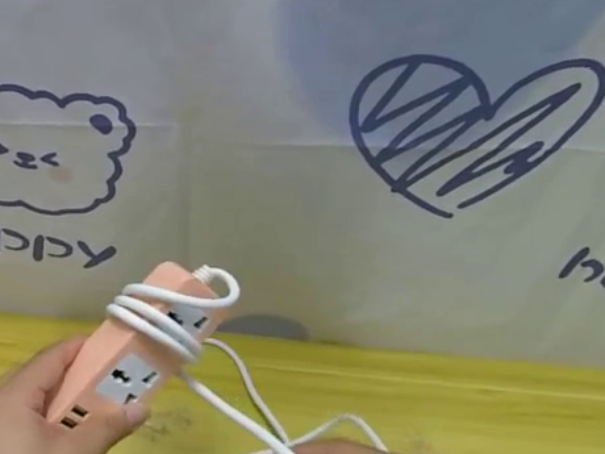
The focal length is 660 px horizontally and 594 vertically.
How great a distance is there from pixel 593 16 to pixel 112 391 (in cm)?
42.2

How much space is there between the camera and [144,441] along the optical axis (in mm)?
601

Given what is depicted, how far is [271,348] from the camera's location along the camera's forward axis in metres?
0.738

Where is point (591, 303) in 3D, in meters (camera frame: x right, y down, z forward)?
(0.278, 0.083, 0.704)

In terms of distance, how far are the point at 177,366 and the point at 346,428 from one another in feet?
0.743

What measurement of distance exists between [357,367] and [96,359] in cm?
39.8

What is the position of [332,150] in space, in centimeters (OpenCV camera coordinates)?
(2.3, -6.9, 54.6)

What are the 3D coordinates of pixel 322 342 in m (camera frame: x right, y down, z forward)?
(0.020, 0.143, 0.753)

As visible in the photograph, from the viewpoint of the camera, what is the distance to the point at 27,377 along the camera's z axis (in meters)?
0.356

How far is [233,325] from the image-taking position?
74.2cm

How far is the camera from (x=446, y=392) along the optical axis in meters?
0.708

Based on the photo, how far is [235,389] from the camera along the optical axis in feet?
2.154

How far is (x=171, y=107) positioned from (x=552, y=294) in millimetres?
423

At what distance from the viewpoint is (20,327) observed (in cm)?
69.2

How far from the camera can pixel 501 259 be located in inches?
25.72

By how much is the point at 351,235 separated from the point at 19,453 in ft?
1.238

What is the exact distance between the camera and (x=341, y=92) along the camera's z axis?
506 millimetres
